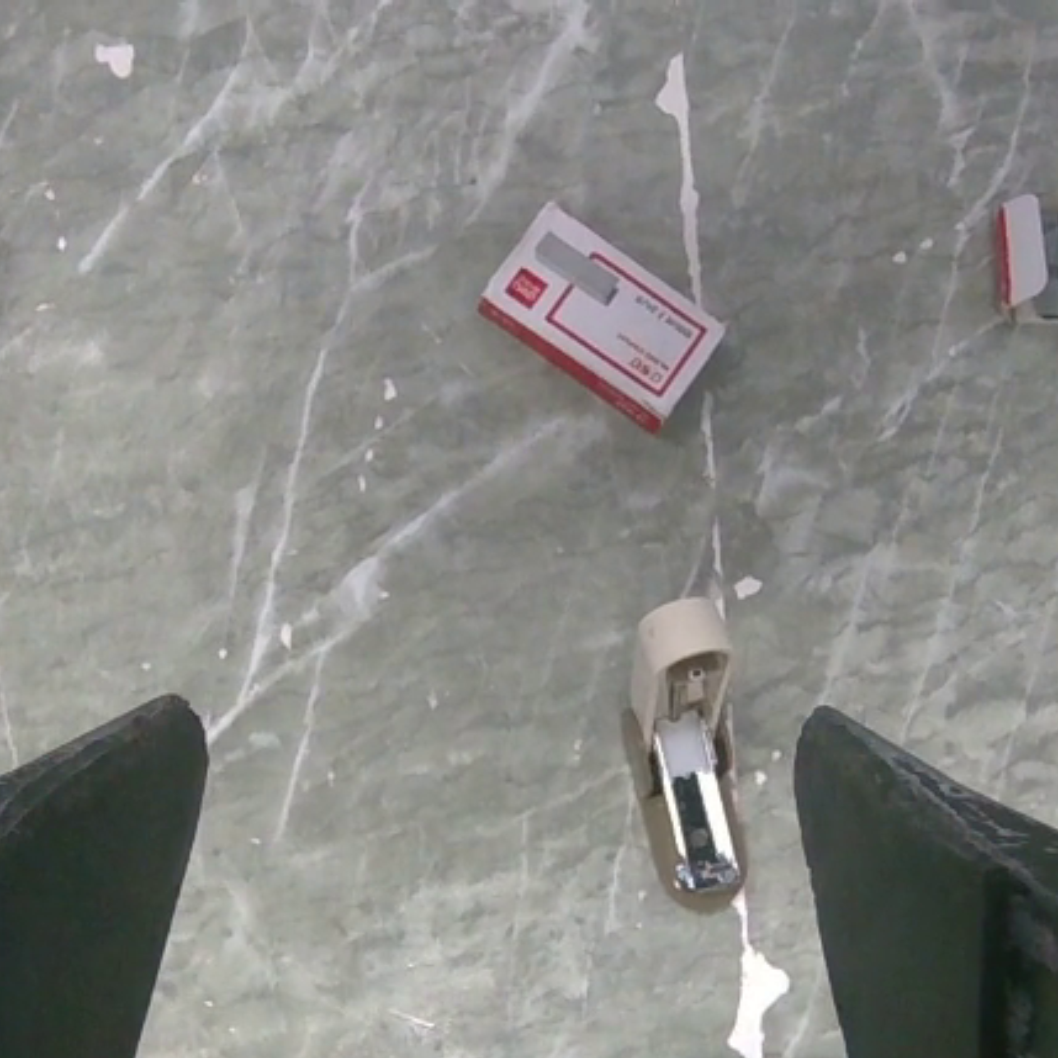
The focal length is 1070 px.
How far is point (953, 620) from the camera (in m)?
0.346
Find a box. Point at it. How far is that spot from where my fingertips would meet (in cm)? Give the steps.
Where the fingertips would meet: pixel (496, 724), depth ≈ 14.9 cm
Box: pixel (598, 314), depth ≈ 32.6 cm
Forward = object depth − fingertip depth = 32.6 − 14.9 = 17.7 cm
Right of the fingertips ≈ 2.4 cm
Down from the fingertips ≈ -10.4 cm
Distance = √(forward² + right² + down²) = √(17.7² + 2.4² + (-10.4)²) = 20.7 cm
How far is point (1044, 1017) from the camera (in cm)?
7.6
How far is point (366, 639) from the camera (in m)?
0.330
